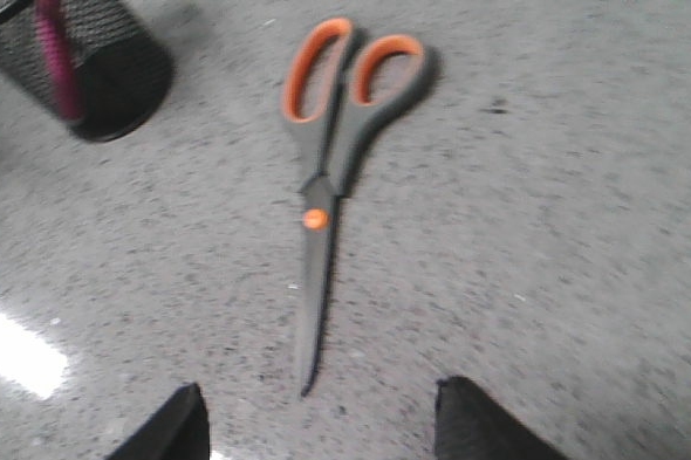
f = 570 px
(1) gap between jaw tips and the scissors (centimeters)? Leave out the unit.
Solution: 19.6
